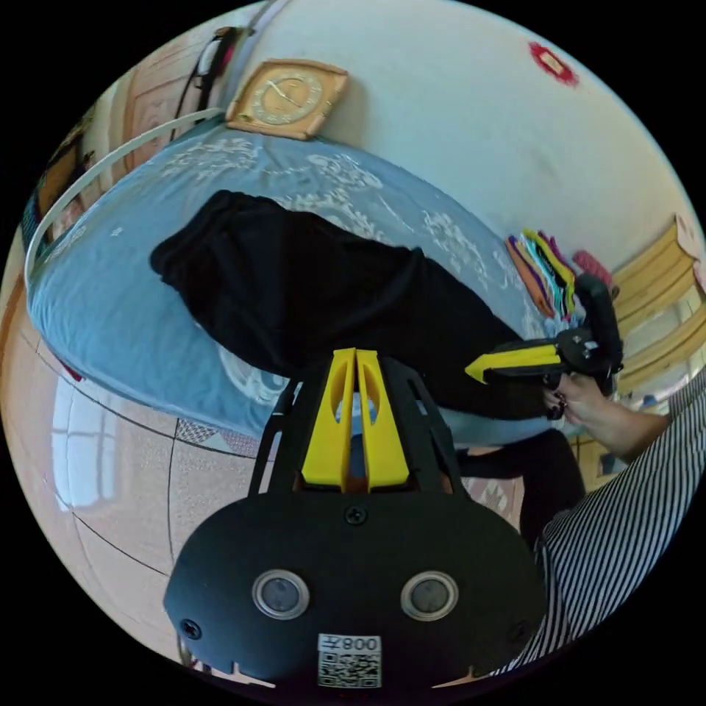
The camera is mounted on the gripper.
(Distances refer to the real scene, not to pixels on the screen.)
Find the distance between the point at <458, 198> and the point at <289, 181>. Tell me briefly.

110.9 centimetres or so.

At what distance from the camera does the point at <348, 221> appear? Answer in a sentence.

It's roughly 49.0 centimetres from the lens.

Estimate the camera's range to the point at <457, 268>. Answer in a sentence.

The depth is 62.9 centimetres.

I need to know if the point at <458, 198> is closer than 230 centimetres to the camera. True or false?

true

